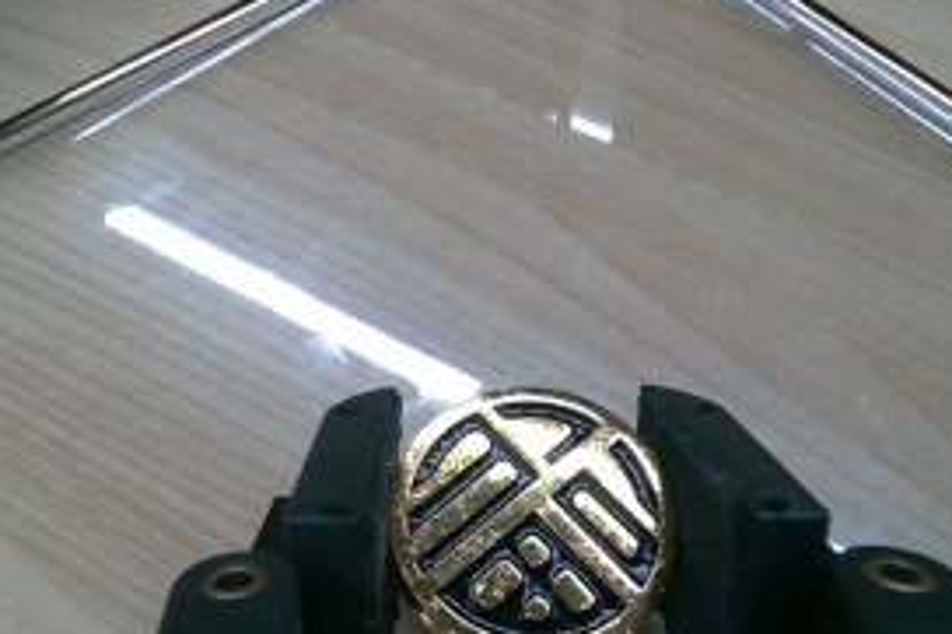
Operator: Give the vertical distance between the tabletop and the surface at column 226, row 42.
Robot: Measured up from the tabletop, the surface at column 226, row 42 is at 0.0 in.
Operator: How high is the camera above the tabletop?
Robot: The lens's height over the tabletop is 4.5 in.
